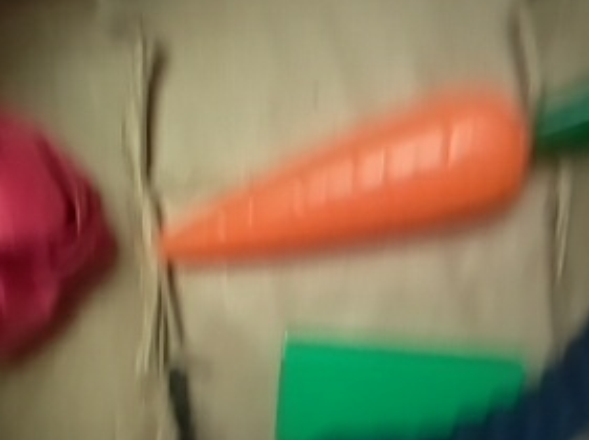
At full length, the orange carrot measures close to 9.7 cm.
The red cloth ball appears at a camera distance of 15.0 cm.
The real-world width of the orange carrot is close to 2.7 cm.
